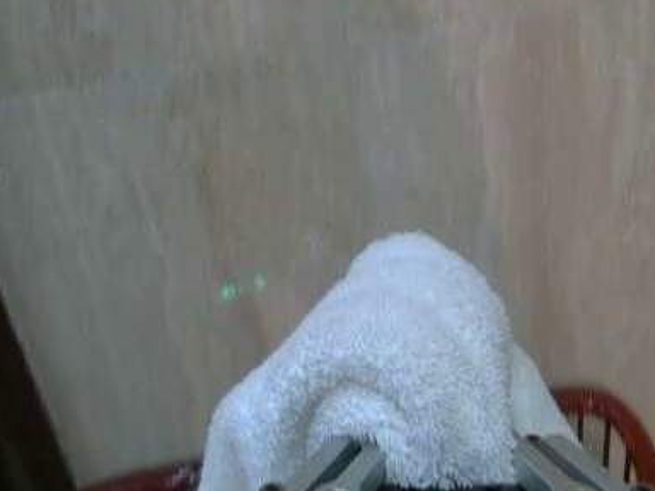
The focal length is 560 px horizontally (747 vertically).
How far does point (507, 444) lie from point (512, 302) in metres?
0.239

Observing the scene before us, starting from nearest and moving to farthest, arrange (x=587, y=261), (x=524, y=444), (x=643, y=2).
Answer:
(x=524, y=444) → (x=643, y=2) → (x=587, y=261)

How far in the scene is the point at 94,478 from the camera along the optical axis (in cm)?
43.4

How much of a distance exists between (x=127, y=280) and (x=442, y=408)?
279mm

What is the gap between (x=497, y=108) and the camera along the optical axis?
1.068 feet

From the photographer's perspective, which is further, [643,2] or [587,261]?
[587,261]

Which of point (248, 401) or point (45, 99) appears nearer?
point (248, 401)

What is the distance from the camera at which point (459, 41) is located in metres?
0.313

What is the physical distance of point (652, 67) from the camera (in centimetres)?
31.3

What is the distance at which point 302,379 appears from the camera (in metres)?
0.157

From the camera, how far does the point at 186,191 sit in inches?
13.85

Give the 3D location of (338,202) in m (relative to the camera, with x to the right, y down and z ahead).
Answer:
(0.008, -0.021, 0.351)

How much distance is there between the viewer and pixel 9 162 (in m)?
0.350

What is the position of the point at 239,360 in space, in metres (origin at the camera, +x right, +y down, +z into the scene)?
(-0.059, 0.059, 0.395)

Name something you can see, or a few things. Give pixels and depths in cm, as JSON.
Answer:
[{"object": "white towel", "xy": [401, 369], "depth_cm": 14.9}]

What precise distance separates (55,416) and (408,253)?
12.46 inches

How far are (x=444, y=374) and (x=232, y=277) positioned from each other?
0.241 metres

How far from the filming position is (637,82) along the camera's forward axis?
0.317 metres
